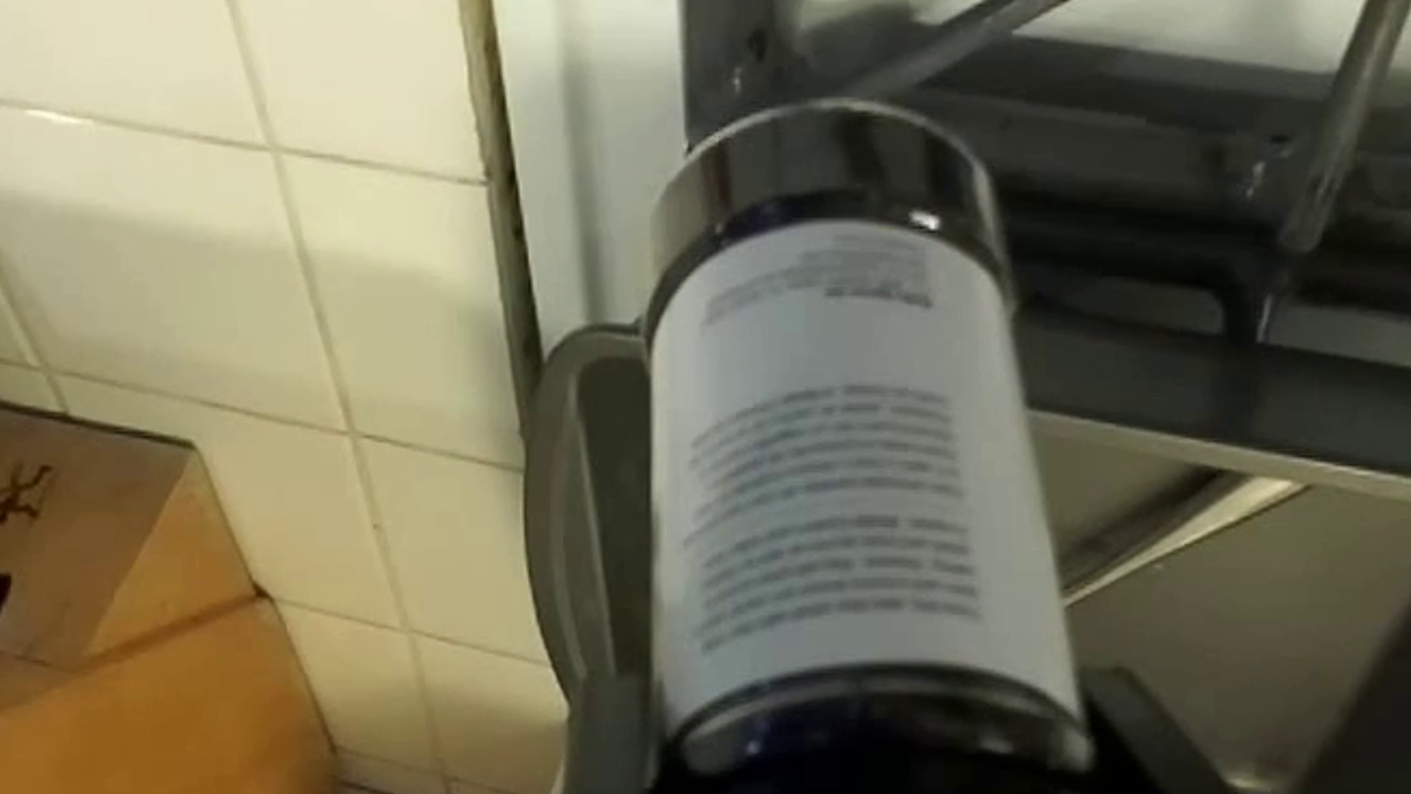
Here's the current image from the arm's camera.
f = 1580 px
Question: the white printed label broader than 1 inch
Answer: Yes

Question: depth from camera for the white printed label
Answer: Approximately 5.8 inches

